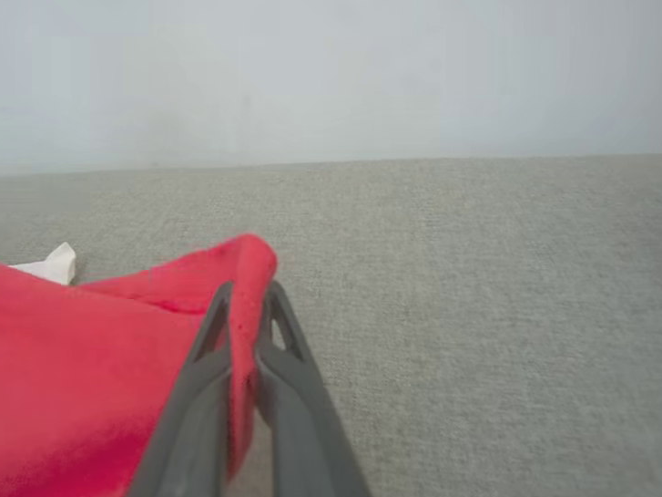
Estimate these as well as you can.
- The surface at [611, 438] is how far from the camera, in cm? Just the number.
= 15.7
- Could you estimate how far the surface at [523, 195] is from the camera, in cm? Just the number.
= 28.4
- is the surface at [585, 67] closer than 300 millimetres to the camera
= No.
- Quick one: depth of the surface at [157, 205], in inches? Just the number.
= 11.7
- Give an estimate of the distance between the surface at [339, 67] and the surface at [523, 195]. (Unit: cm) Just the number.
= 23.3
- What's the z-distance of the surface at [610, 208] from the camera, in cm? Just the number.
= 27.0
